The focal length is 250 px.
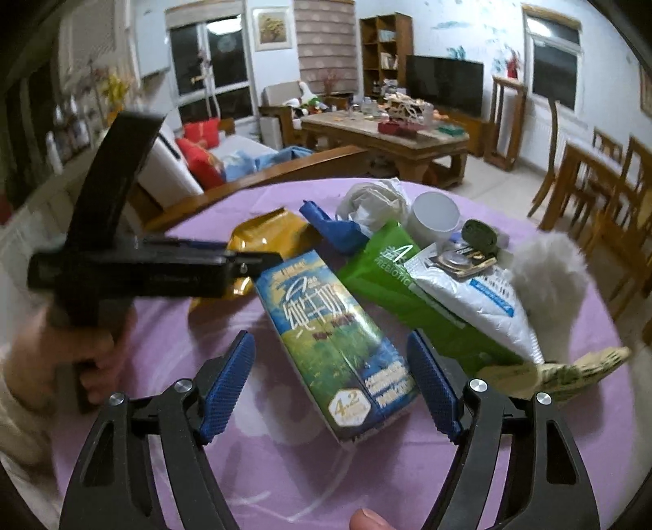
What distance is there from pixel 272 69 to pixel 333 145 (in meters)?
1.90

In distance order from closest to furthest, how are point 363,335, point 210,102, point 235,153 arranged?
point 363,335 < point 235,153 < point 210,102

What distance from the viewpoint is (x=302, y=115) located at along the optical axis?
95.48 inches

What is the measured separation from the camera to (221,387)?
0.08 m

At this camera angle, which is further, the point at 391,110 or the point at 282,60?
the point at 282,60

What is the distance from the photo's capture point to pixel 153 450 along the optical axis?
104 millimetres

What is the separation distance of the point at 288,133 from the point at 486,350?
2.82 m

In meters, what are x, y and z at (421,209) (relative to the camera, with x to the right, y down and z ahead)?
(0.070, -0.048, 0.176)

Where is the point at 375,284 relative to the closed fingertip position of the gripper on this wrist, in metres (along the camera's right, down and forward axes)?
(0.028, -0.030, 0.023)

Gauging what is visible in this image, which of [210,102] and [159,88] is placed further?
[210,102]

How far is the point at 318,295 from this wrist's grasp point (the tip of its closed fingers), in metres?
0.03

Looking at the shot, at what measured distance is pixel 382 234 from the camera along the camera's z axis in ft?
0.56

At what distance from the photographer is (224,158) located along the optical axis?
0.97 meters

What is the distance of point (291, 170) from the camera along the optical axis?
0.77m

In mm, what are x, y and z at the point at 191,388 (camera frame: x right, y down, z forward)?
(-46, 39, 70)

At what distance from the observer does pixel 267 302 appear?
0.463ft

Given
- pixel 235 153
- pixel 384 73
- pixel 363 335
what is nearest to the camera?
pixel 363 335

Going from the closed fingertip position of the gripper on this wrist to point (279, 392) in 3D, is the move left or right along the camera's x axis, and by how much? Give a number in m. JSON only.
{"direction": "left", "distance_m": 0.031}

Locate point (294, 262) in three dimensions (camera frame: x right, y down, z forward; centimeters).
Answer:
(-2.2, -0.7, 16.0)

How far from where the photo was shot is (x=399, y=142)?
1366 millimetres

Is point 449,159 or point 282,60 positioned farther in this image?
point 282,60

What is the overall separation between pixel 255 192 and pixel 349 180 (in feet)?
0.42

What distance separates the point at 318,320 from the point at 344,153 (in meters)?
0.86

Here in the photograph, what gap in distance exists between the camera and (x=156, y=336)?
0.17 metres

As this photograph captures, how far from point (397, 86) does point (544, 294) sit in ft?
13.03

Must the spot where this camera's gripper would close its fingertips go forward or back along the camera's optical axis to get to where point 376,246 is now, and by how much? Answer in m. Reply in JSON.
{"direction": "forward", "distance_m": 0.036}

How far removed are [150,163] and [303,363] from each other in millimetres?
810
